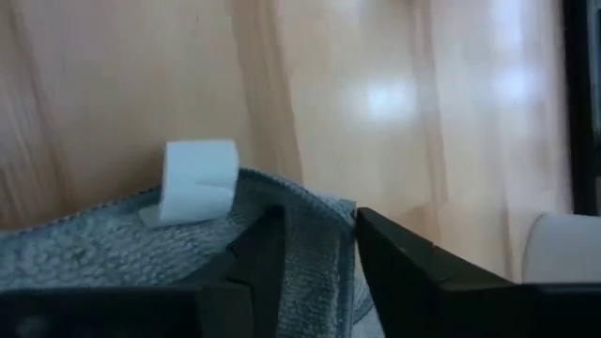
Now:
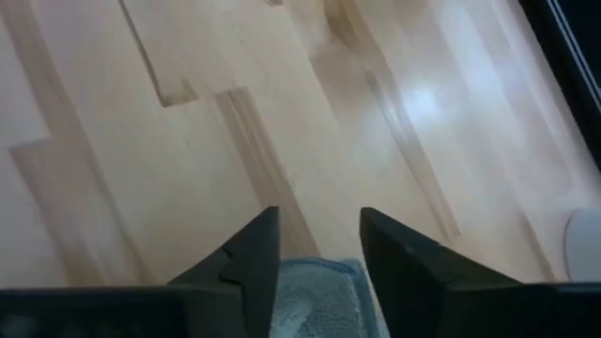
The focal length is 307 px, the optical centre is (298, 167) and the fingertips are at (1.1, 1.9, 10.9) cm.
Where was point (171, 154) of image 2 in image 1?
out of view
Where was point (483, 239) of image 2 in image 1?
[466, 215]
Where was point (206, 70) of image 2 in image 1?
out of view
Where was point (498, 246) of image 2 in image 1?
[476, 227]
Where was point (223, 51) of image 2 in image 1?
out of view
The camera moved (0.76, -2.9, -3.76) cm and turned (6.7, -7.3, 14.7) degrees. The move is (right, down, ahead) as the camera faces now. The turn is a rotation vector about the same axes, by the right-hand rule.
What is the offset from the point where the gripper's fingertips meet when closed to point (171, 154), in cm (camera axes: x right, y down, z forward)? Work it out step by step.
In image 1: out of view, so can't triangulate
Estimated depth: about 13.7 cm
Right of the camera = (x - centre x) * depth / focal length = (171 - 298) * 13.7 / 307 = -5.7 cm
Down from the camera = (y - centre y) * depth / focal length = (154 - 167) * 13.7 / 307 = -0.6 cm
Offset = (right, down, depth) - fingertips = (-5.7, -0.6, 13.7) - (1.1, 1.9, 10.9) = (-6.8, -2.5, 2.8) cm
Between the fingers? no
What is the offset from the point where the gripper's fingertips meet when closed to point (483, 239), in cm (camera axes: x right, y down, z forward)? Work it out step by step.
In image 1: (466, 215)
Lens distortion: small
Without the rotation = (466, 215) rotated by (-6.7, 7.3, -14.7) degrees = (537, 203)
Parallax in x = 537 - 483 = 54 px
Pixels from centre = 537 - 298 = 239 px
Depth = (focal length * move right - pixels from centre * move ahead) / parallax = (307 * 0.76 - 239 * (-3.76)) / 54 = (233.32 - (-898.64)) / 54 = 1131.96 / 54 = 21.0 cm
Right of the camera = (x - centre x) * depth / focal length = (483 - 298) * 21.0 / 307 = 12.7 cm
Down from the camera = (y - centre y) * depth / focal length = (239 - 167) * 21.0 / 307 = 4.9 cm
Offset = (right, down, depth) - fingertips = (12.7, 4.9, 21.0) - (1.1, 1.9, 10.9) = (11.6, 3.0, 10.1) cm
Between the fingers? no
